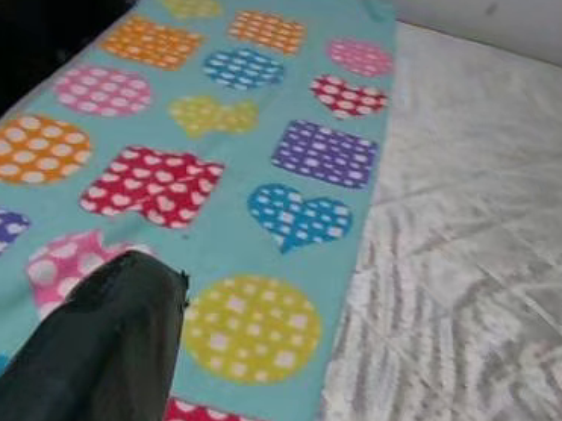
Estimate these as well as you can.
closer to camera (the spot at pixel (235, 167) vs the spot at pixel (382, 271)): The spot at pixel (382, 271)
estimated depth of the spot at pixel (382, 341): 60.8 centimetres
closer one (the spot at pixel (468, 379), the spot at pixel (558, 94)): The spot at pixel (468, 379)
